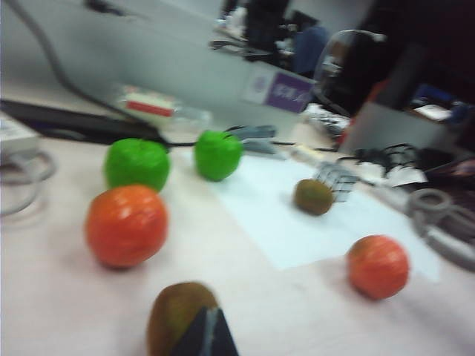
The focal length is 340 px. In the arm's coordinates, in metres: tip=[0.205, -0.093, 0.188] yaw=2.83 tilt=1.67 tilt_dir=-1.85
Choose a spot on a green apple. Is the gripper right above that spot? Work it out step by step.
Green apple: pixel (218, 150)
Where the gripper would land: below the image
Gap right in the image ≈ -0.005 m
Gap up in the image ≈ 0.428 m
Image right, in the arm's axes = (cos(yaw), sin(yaw)) = (cos(2.83), sin(2.83)) = (-0.952, 0.307)
Image up, in the arm's axes = (-sin(yaw), cos(yaw)) = (-0.307, -0.952)
Move = gap right × image right + gap up × image up = -0.005 × (-0.952, 0.307) + 0.428 × (-0.307, -0.952) = (-0.127, -0.409) m
Target = tip + move = (0.205, -0.093) + (-0.127, -0.409) = (0.078, -0.502) m
Distance to move = √((-0.127)² + (-0.409)²) = 0.428 m
Lined up (within 0.02 m)? 0.428 ≥ 0.02, so no
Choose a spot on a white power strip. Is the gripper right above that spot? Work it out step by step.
White power strip: pixel (18, 139)
Where the gripper would land: below the image
Gap right in the image ≈ -0.223 m
Gap up in the image ≈ 0.292 m
Image right, in the arm's axes = (cos(yaw), sin(yaw)) = (cos(2.83), sin(2.83)) = (-0.952, 0.307)
Image up, in the arm's axes = (-sin(yaw), cos(yaw)) = (-0.307, -0.952)
Move = gap right × image right + gap up × image up = -0.223 × (-0.952, 0.307) + 0.292 × (-0.307, -0.952) = (0.123, -0.346) m
Target = tip + move = (0.205, -0.093) + (0.123, -0.346) = (0.328, -0.439) m
Distance to move = √(0.123² + (-0.346)²) = 0.367 m
Lined up (within 0.02 m)? 0.367 ≥ 0.02, so no
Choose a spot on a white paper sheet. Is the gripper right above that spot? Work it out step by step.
White paper sheet: pixel (292, 237)
Where the gripper would land: below the image
Gap right in the image ≈ 0.136 m
Gap up in the image ≈ 0.352 m
Image right, in the arm's axes = (cos(yaw), sin(yaw)) = (cos(2.83), sin(2.83)) = (-0.952, 0.307)
Image up, in the arm's axes = (-sin(yaw), cos(yaw)) = (-0.307, -0.952)
Move = gap right × image right + gap up × image up = 0.136 × (-0.952, 0.307) + 0.352 × (-0.307, -0.952) = (-0.238, -0.293) m
Target = tip + move = (0.205, -0.093) + (-0.238, -0.293) = (-0.033, -0.386) m
Distance to move = √((-0.238)² + (-0.293)²) = 0.377 m
Lined up (within 0.02 m)? 0.377 ≥ 0.02, so no
